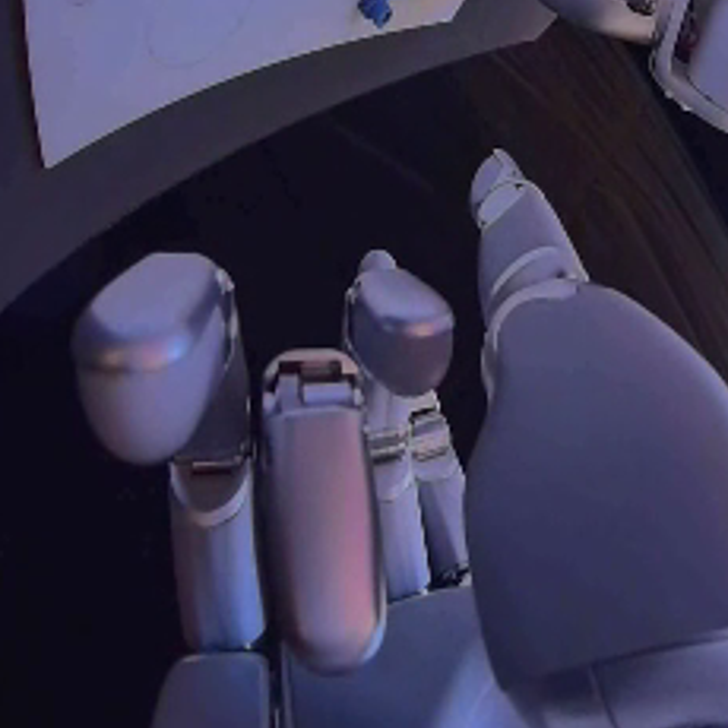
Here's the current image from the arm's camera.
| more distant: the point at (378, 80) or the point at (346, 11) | The point at (378, 80). |
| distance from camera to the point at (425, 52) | 18 inches. |
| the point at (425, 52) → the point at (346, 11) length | 8 inches. |
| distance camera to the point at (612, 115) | 60 inches. |
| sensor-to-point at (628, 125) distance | 63 inches. |
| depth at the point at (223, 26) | 9 inches. |
